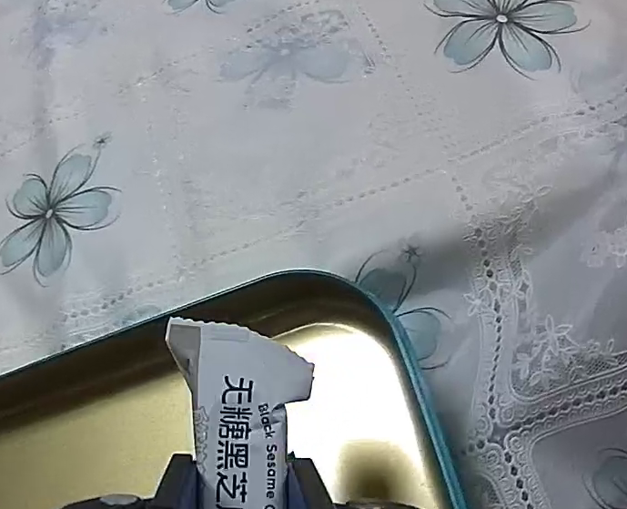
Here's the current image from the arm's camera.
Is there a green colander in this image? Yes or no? No
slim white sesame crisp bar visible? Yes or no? Yes
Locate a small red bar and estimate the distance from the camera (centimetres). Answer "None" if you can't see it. None
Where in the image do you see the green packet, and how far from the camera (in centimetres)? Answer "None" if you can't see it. None
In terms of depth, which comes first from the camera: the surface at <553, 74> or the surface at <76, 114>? surface at <553, 74>
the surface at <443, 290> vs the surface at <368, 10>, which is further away surface at <368, 10>
